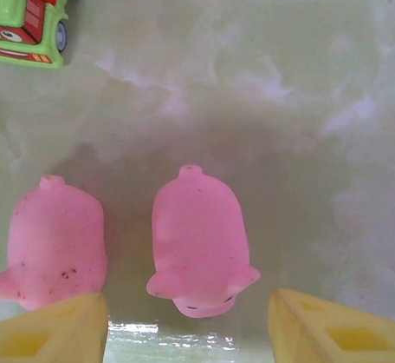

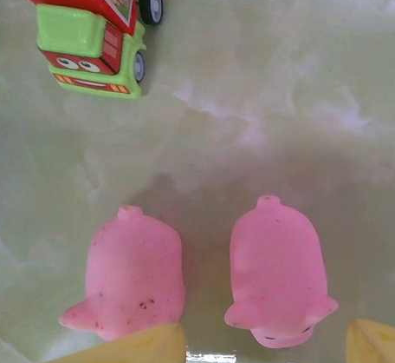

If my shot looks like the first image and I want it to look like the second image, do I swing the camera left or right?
left
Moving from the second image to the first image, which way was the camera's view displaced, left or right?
right
